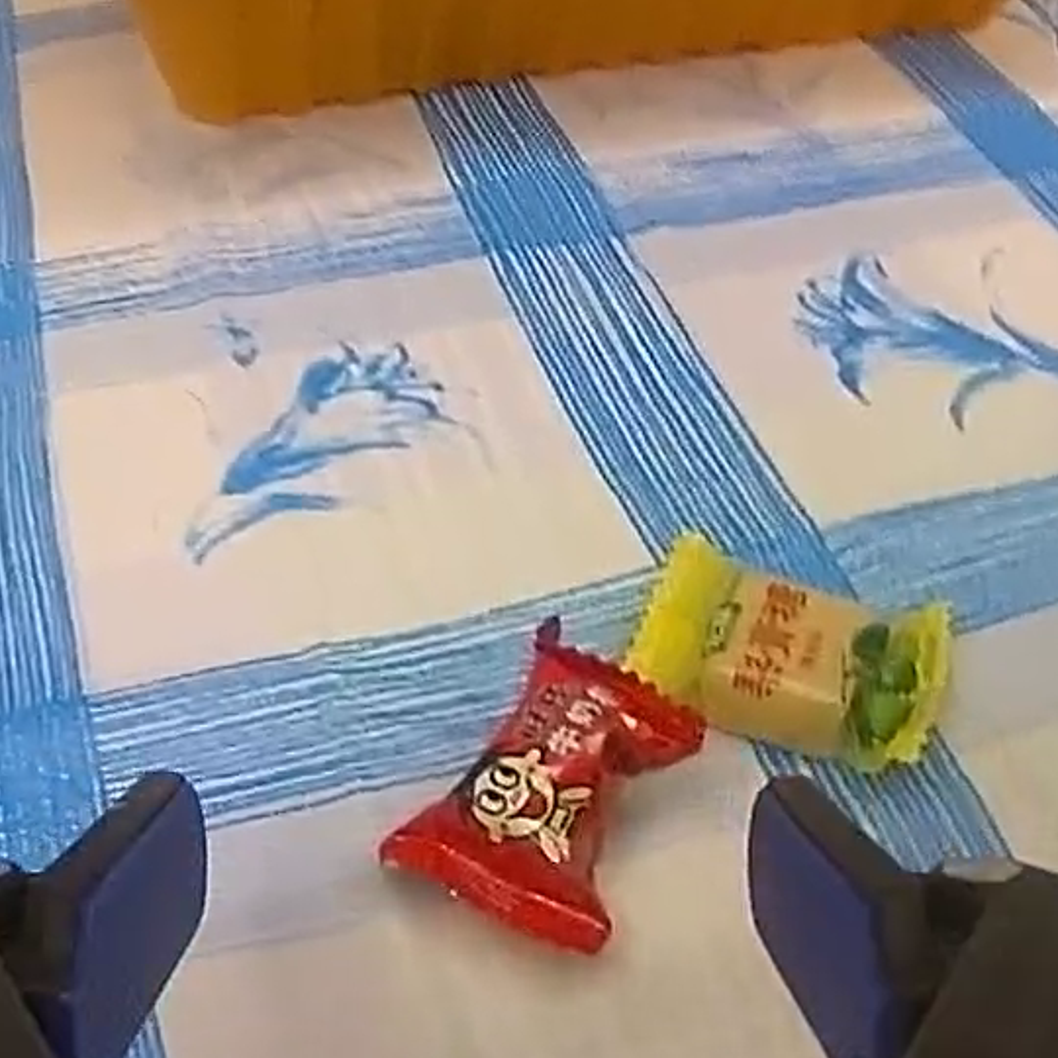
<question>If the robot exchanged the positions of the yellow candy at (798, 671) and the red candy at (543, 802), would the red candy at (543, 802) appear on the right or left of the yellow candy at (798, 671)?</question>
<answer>right</answer>
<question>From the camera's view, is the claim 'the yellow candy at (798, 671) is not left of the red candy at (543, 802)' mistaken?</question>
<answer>no</answer>
